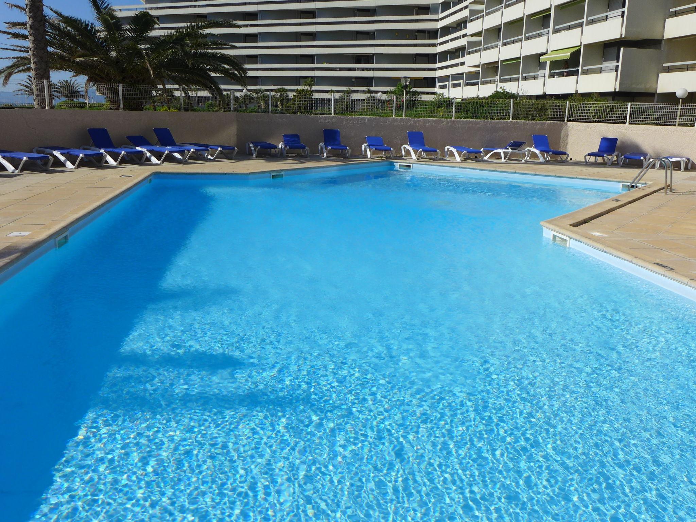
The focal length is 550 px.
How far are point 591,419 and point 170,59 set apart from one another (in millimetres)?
15706

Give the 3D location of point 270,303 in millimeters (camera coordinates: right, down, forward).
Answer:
(-720, 398, 5125)

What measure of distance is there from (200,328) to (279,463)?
1.93m

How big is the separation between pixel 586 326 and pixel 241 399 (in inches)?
119

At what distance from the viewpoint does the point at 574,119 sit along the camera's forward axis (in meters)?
17.2

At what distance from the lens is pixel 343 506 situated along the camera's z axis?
8.43 feet

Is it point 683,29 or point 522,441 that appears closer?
point 522,441

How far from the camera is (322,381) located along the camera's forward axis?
3717 mm

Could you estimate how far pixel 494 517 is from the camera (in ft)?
8.25

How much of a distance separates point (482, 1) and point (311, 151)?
33.0 m

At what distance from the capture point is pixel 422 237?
7.85 meters

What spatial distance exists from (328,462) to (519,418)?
123 centimetres

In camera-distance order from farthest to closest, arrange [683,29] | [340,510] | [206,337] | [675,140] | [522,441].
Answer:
[683,29]
[675,140]
[206,337]
[522,441]
[340,510]

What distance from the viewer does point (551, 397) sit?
11.7 ft

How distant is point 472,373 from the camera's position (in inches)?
153

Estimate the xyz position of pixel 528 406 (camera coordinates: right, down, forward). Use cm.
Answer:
(113, 91, 346)

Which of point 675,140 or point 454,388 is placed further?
point 675,140

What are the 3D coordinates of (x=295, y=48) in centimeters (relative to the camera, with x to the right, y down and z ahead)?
(-550, -2223, 5794)

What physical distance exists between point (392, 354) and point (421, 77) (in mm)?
55525

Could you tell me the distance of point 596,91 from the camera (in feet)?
89.0

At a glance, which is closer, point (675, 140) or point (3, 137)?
point (3, 137)

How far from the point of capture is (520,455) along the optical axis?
2.97 metres

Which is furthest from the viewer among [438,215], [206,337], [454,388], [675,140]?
[675,140]
